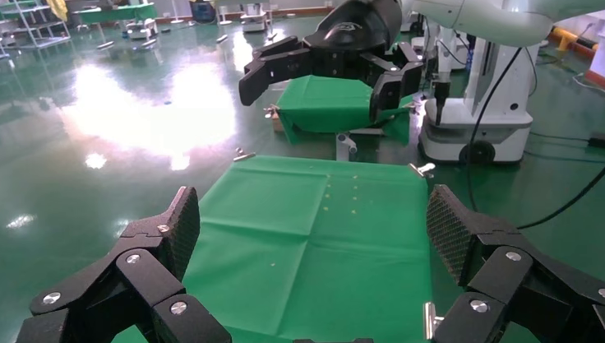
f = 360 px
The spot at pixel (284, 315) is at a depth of 66cm.
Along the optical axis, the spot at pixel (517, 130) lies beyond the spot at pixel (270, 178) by 72cm.
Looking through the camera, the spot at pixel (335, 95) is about 176cm away.
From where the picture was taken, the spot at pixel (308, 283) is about 73cm away.
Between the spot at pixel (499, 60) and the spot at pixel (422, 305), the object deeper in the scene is the spot at pixel (499, 60).
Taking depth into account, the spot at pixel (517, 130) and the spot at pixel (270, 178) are 137cm apart.
